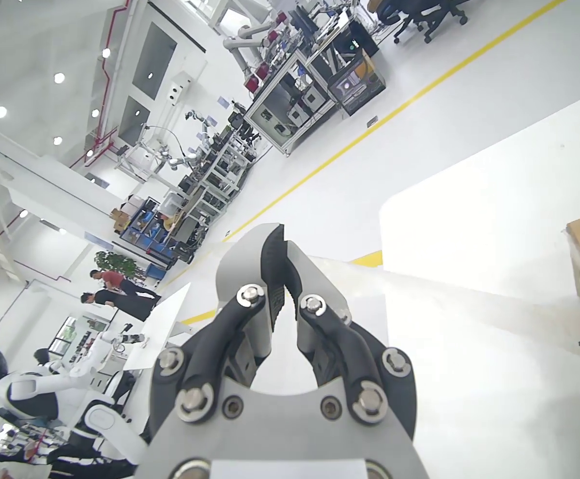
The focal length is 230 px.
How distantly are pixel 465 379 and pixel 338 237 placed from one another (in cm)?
146.0

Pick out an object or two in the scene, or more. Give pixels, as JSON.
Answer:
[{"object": "clear tape strip", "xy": [466, 301]}]

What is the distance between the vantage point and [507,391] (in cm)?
27.7

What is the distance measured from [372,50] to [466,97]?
229.2 cm

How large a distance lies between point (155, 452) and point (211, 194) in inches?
208.57

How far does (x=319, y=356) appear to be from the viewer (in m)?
0.09

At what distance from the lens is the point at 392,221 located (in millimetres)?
584

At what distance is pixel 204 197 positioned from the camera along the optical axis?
500.8 centimetres

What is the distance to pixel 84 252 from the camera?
18.055 feet

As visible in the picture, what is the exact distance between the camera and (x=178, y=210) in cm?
511.8

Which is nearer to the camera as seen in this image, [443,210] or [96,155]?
[443,210]

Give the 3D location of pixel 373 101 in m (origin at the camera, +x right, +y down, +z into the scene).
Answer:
(0.890, -1.478, 2.482)

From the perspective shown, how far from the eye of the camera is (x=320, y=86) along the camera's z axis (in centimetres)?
295.8

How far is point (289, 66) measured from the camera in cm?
281.7

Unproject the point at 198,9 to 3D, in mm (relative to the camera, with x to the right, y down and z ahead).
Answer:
(-2022, -5115, 4834)

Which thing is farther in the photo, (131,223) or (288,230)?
(131,223)

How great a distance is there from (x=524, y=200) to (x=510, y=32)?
2086 mm

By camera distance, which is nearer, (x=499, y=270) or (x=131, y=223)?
(x=499, y=270)
